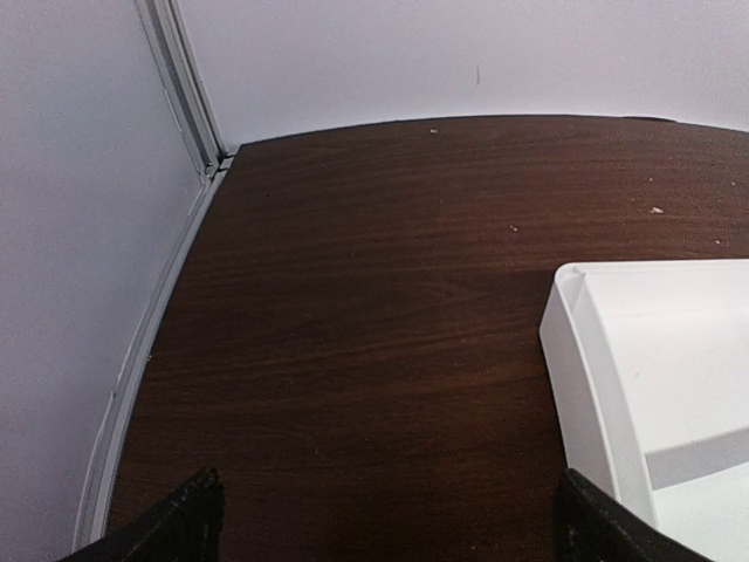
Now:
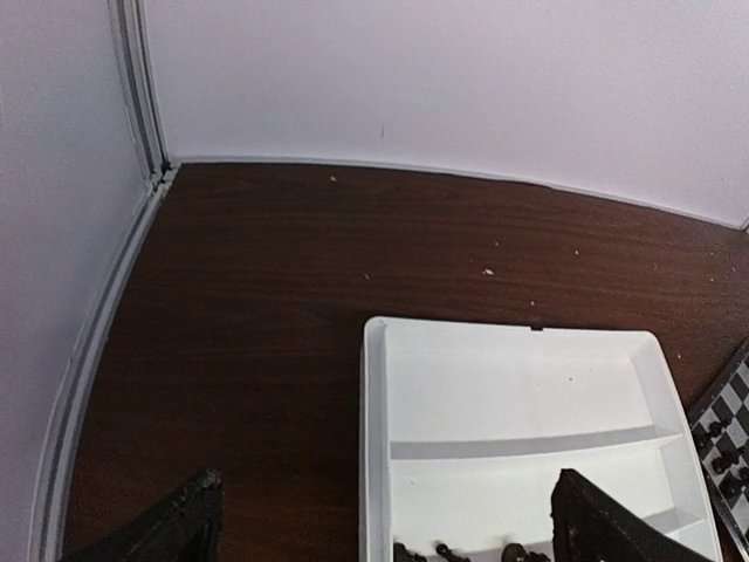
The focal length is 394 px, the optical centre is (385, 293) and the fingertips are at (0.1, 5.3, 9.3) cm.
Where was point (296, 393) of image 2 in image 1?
[454, 407]
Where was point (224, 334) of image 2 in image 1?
[323, 329]
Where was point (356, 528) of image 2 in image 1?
out of view
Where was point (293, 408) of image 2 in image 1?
[452, 431]
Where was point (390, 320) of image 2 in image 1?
[587, 266]
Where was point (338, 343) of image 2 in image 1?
[501, 322]
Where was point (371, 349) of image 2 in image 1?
[575, 310]
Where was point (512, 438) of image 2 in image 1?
out of view
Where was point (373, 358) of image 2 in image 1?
[585, 324]
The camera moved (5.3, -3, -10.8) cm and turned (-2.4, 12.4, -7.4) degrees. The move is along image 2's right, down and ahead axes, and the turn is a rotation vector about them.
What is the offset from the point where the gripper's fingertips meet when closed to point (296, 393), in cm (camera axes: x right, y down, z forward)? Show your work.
Same point in image 1: (454, 407)
Lens distortion: too large to triangulate
Depth ~ 28.4 cm
Right of the camera ~ -6.6 cm
Down from the camera ~ 7.6 cm
Offset = (right, down, depth) - fingertips = (-6.6, 7.6, 28.4) - (0.1, 5.3, 9.3) = (-6.7, 2.3, 19.1) cm
Between the fingers? no
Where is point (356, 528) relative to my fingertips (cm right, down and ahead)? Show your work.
Same point in image 1: out of view, so can't triangulate
Depth ~ 22.8 cm
Right of the camera ~ -1.9 cm
Down from the camera ~ 15.5 cm
Offset = (right, down, depth) - fingertips = (-1.9, 15.5, 22.8) - (0.1, 5.3, 9.3) = (-2.0, 10.2, 13.5) cm
Between the fingers? no
